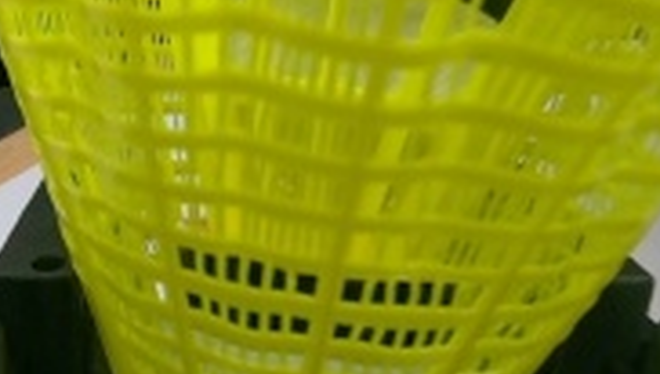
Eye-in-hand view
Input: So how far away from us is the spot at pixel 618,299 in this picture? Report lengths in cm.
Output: Estimated at 8.5 cm.
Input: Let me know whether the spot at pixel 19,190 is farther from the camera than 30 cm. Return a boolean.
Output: True
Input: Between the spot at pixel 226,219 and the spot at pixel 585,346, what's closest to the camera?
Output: Looks like the spot at pixel 226,219.
